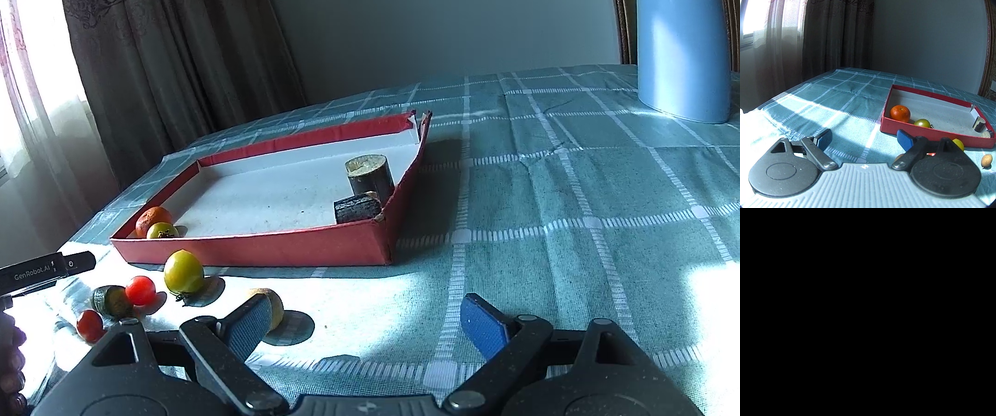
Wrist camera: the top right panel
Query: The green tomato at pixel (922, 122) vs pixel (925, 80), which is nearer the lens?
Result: Looks like the green tomato at pixel (922, 122).
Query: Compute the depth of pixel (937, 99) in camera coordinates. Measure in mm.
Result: Looks like 333 mm.
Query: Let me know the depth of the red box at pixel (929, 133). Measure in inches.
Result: Its depth is about 7 in.
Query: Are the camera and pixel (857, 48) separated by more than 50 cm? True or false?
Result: true
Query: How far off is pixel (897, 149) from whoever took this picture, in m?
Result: It's about 0.18 m away.
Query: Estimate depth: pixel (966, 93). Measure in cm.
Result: About 50 cm.
